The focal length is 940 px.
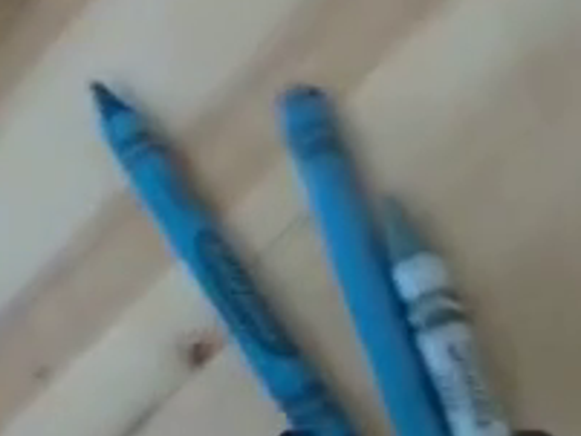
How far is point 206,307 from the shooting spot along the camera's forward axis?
178mm

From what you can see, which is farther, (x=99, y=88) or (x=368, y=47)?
(x=99, y=88)

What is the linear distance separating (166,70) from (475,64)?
63 mm

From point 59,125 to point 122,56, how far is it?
21mm

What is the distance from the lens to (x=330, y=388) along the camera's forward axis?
0.163 meters

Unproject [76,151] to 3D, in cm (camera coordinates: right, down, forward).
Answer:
(-4.4, -1.3, 19.8)

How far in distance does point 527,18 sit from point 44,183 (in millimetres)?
105

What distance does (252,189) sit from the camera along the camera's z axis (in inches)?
6.90

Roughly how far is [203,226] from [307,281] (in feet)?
0.075

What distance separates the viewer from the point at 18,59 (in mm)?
208

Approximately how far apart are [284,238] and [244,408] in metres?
0.032

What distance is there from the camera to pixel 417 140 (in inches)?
6.28

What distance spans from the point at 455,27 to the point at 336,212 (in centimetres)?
3.6

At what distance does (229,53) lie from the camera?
0.181 meters

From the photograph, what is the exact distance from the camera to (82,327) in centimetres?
19.3

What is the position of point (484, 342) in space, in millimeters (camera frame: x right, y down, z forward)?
(32, 20, 150)

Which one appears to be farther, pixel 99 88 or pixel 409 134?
pixel 99 88

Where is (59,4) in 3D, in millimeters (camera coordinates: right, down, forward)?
(-48, -44, 204)

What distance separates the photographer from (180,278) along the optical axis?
0.596 feet

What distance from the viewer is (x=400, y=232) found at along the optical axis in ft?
0.515

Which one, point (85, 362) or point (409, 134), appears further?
point (85, 362)
